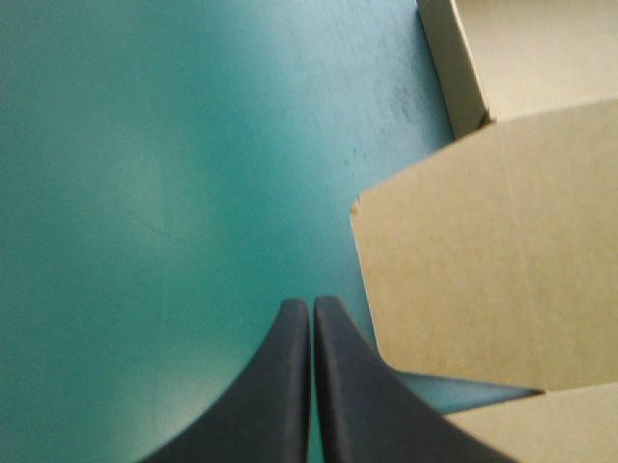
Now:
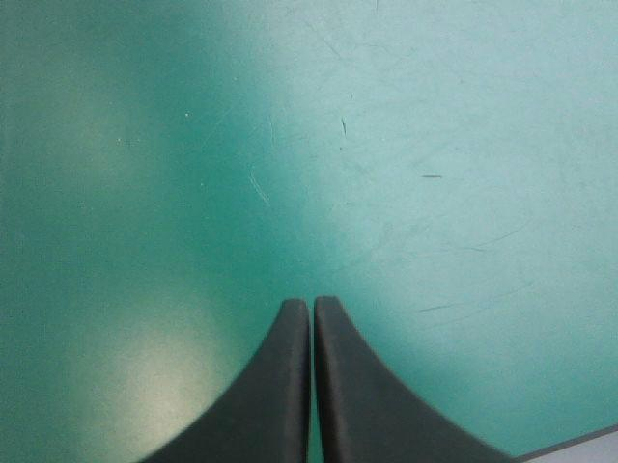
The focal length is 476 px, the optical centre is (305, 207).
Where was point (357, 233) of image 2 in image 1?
hidden
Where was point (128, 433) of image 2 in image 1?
out of view
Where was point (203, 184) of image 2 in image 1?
hidden
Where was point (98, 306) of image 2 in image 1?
hidden
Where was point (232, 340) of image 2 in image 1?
out of view
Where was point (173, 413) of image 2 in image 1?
out of view
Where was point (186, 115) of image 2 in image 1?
hidden
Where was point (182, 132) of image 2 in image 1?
hidden
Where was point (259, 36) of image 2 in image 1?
[341, 253]
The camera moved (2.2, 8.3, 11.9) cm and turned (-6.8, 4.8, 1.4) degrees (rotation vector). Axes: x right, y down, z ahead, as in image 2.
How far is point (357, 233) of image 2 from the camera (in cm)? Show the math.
Match in image 1: hidden, so can't triangulate
Depth by eye ≈ 22.9 cm
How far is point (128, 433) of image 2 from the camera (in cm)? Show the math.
Match in image 1: out of view, so can't triangulate
Depth by eye ≈ 22.4 cm
